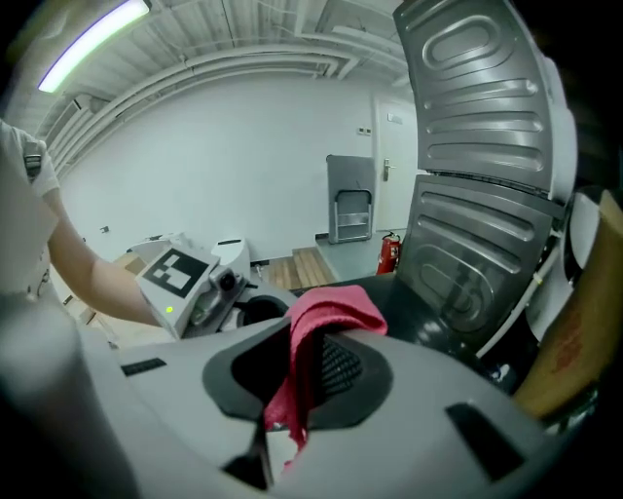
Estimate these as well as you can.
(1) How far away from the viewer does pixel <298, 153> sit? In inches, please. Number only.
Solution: 62.0
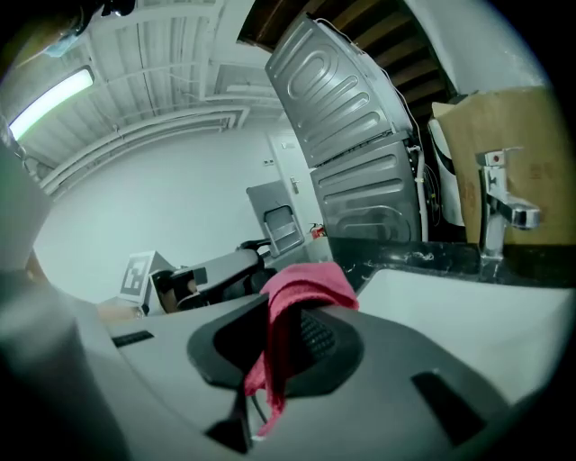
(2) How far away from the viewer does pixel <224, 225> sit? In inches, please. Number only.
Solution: 71.6
